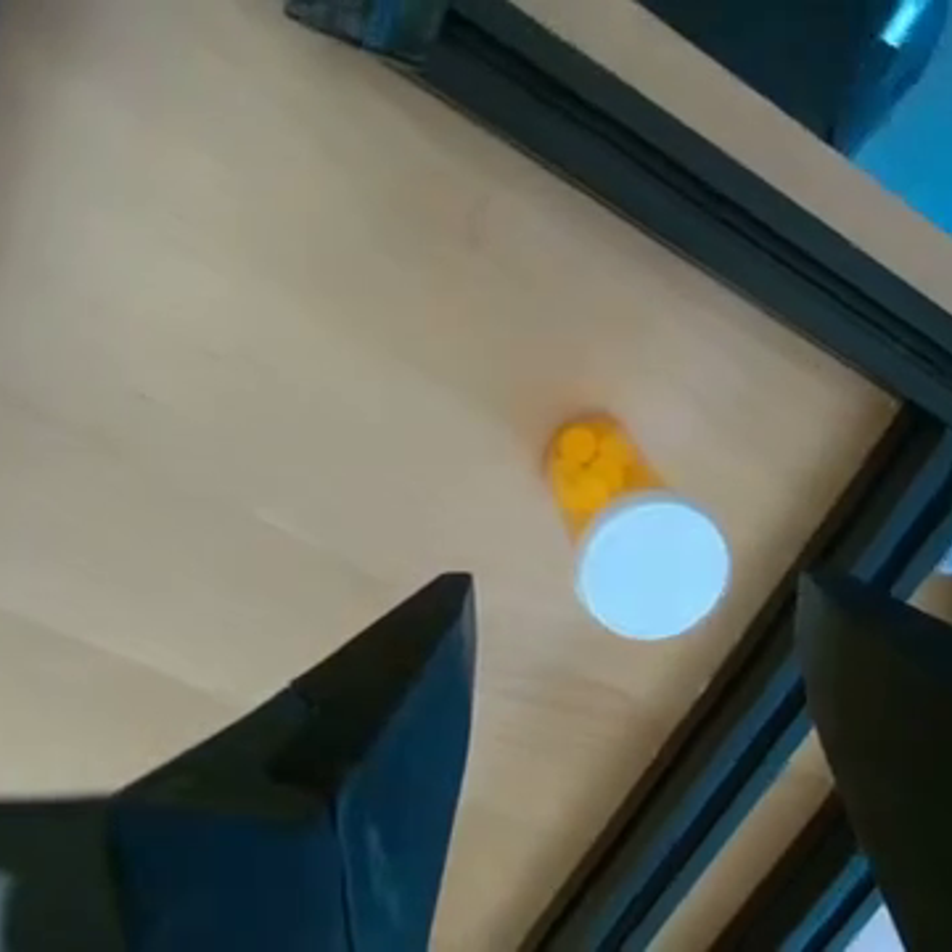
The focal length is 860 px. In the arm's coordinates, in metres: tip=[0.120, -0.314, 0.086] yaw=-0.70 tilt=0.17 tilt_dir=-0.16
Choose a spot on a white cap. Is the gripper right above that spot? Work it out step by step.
White cap: at (633, 540)
Spot straight below the gripper: (582, 528)
Gap right in the picture ≈ 0.008 m
Gap up in the picture ≈ -0.002 m
Picture right, in the arm's axes = (cos(yaw), sin(yaw)) = (cos(-0.70), sin(-0.70)) = (0.765, -0.644)
Picture up, in the arm's axes = (-sin(yaw), cos(yaw)) = (0.644, 0.765)
Move = gap right · picture right + gap up · picture up = 0.008 · (0.765, -0.644) + (-0.002) · (0.644, 0.765) = (0.005, -0.007) m
Goal = tip + move = (0.120, -0.314) + (0.005, -0.007) = (0.125, -0.321) m
Distance to move = √(0.005² + (-0.007)²) = 0.009 m
Lined up (within 0.02 m)? 0.009 < 0.02, so yes
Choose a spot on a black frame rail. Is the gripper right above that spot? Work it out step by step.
Black frame rail: at (765, 241)
Spot straight below the gripper: (582, 528)
Gap right in the picture ≈ 0.046 m
Gap up in the picture ≈ 0.046 m
Picture right, in the arm's axes = (cos(yaw), sin(yaw)) = (cos(-0.70), sin(-0.70)) = (0.765, -0.644)
Picture up, in the arm's axes = (-sin(yaw), cos(yaw)) = (0.644, 0.765)
Move = gap right · picture right + gap up · picture up = 0.046 · (0.765, -0.644) + 0.046 · (0.644, 0.765) = (0.065, 0.006) m
Goal = tip + move = (0.120, -0.314) + (0.065, 0.006) = (0.185, -0.308) m
Distance to move = √(0.065² + 0.006²) = 0.065 m
Lined up (within 0.02 m)? 0.065 ≥ 0.02, so no
